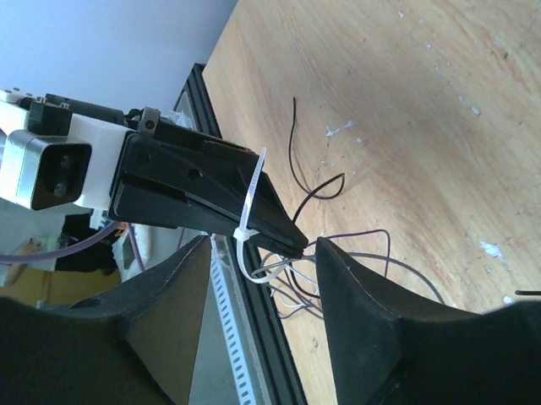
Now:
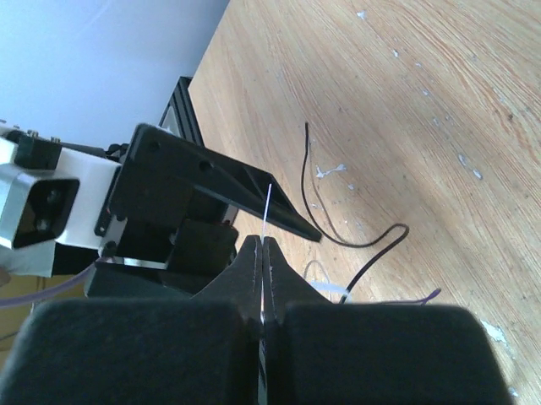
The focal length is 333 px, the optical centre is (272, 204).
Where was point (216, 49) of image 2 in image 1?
[231, 33]
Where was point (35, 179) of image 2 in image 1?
moved
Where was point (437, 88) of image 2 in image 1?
[439, 40]
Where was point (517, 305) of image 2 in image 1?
[512, 221]
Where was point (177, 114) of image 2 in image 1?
[191, 98]
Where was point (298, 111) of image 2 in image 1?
[310, 79]
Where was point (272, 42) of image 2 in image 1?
[285, 20]
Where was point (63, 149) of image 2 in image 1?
moved
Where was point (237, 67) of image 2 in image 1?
[250, 47]
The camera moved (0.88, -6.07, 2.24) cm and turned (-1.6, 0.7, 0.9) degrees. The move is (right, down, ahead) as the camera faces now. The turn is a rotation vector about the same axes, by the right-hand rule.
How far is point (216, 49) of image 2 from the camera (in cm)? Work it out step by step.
In image 1: (231, 33)
Lens distortion: small
Corrected for the turn = (231, 33) rotated by (1.6, -0.7, -0.9) degrees = (223, 21)
Parallax in y = 21 − 49 = -28 px
Pixels from centre = 21 − 204 = -183 px
Depth = (focal length × move down − pixels from centre × move ahead) / parallax = (333 × (-6.07) − (-183) × 2.24) / (-28) = (-2021.31 − (-409.92)) / (-28) = -1611.39 / (-28) = 57.5 cm
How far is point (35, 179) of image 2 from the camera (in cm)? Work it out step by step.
In image 1: it moved, so can't triangulate
Depth ≈ 16.3 cm
